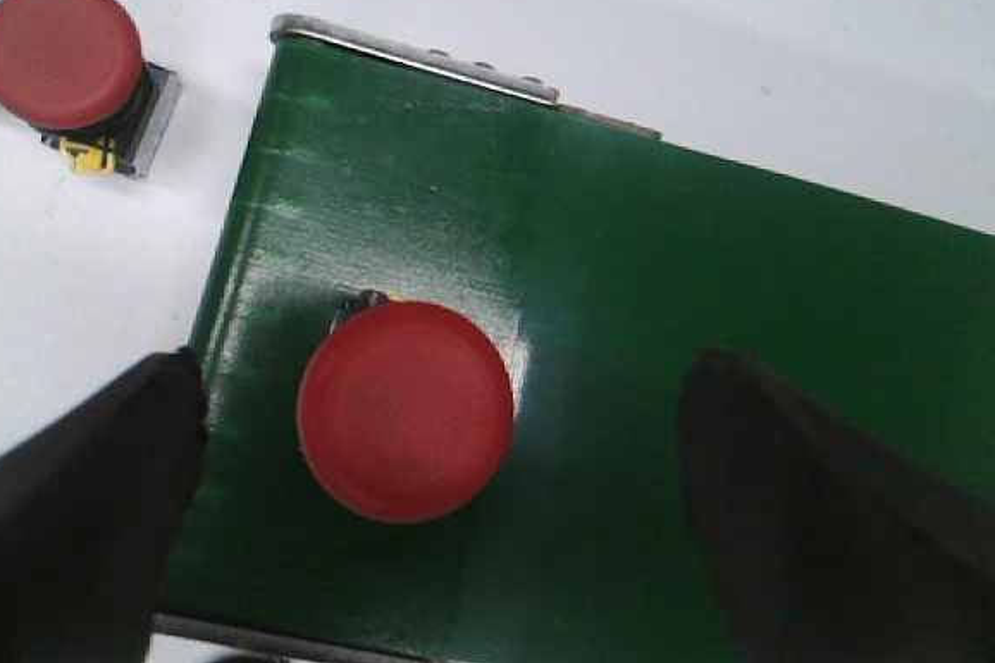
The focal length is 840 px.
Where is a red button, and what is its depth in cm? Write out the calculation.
Pixel: (403, 398)
Edges: (405, 302), (405, 520)
Apparent span = 520 - 302 = 218 px
Real span ~ 4.0 cm
Distance from the camera = focal length * real span / apparent span = 840 * 4.0 / 218 = 15.4 cm
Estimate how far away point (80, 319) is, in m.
0.27
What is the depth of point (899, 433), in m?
0.24
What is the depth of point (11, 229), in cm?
27.4
